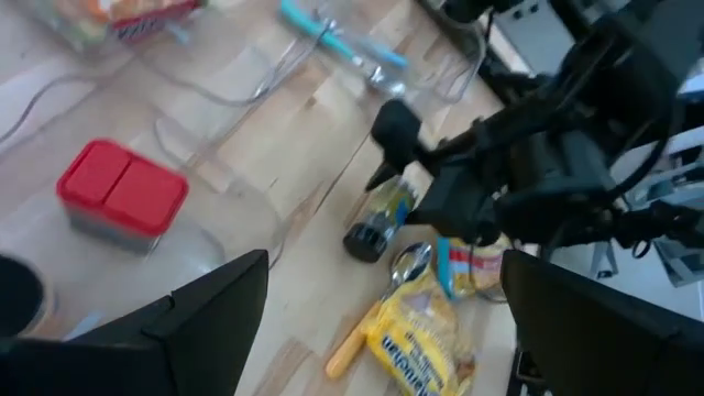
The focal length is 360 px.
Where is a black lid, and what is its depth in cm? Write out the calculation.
Position in the image: (365, 241)
Edge pixels: (348, 231), (382, 254)
Size in pixels = √((382 − 348)² + (254 − 231)²) = 41 px
Physical size ≈ 4.3 cm
Distance from the camera = focal length × physical size / size in pixels = 360 × 4.3 / 41 = 37.8 cm
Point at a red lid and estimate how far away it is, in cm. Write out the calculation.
Position in the image: (128, 191)
Edge pixels: (107, 219), (138, 155)
Size in pixels = √((138 − 107)² + (219 − 155)²) = 71 px
Physical size ≈ 4.6 cm
Distance from the camera = focal length × physical size / size in pixels = 360 × 4.6 / 71 = 23.3 cm
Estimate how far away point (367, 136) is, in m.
0.47
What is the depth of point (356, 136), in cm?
45.7
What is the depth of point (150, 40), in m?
0.34
